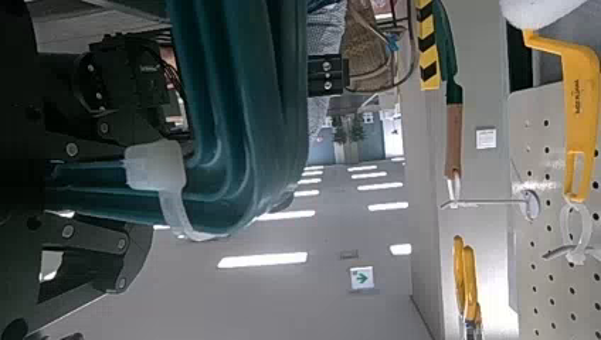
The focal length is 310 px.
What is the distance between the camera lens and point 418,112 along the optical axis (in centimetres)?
231.8

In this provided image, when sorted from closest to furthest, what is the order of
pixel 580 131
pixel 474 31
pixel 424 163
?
pixel 580 131 < pixel 474 31 < pixel 424 163

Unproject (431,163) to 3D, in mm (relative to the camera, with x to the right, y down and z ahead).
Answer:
(905, -70, 2152)

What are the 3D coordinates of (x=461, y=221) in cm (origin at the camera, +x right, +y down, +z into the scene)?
(100.2, 30.4, 193.1)

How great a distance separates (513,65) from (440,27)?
110 mm

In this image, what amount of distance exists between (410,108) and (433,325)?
172.0 centimetres

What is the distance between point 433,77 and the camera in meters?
1.942

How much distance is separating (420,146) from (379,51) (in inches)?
41.49

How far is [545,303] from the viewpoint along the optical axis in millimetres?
358

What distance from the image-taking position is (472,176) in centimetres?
198.6

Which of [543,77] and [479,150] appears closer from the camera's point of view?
[543,77]

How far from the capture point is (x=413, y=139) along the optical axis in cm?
248.2

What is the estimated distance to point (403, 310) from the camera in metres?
2.764

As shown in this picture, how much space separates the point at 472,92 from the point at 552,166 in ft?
5.890

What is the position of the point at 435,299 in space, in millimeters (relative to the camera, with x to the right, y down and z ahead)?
(984, 933, 2257)

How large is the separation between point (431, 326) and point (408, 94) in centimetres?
187.3

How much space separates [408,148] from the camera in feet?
8.586

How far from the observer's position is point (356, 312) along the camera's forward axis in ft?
9.287

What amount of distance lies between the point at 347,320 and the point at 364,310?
18.9cm

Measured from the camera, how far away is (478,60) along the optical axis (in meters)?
1.819

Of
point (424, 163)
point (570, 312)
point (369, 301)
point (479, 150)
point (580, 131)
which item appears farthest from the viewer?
point (369, 301)

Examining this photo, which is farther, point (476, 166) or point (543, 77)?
point (476, 166)
